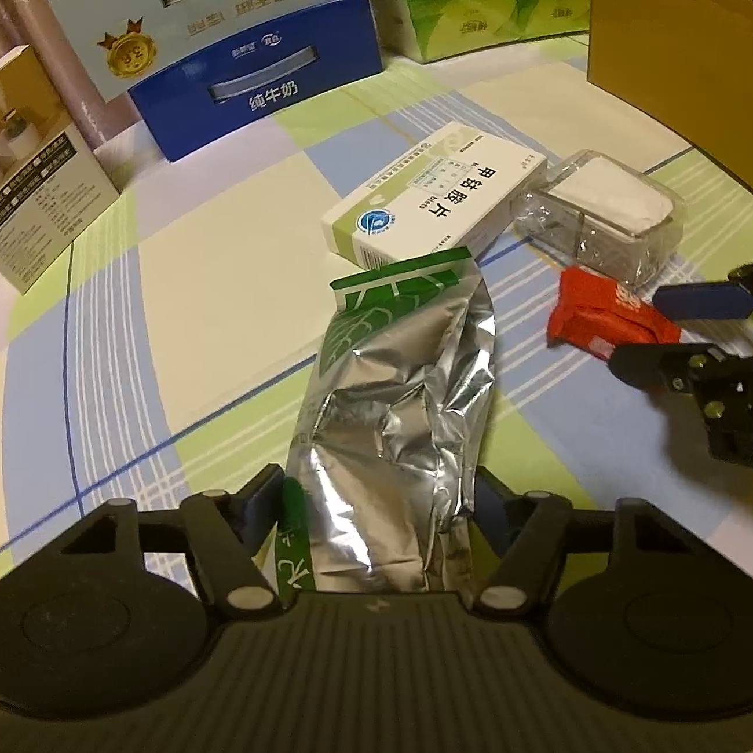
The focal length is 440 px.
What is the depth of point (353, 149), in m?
0.28
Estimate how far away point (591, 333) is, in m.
0.17
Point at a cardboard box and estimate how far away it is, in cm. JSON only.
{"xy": [257, 72], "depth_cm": 29.1}
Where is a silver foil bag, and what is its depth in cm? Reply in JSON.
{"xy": [382, 459], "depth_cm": 12.9}
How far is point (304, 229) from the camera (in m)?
0.25
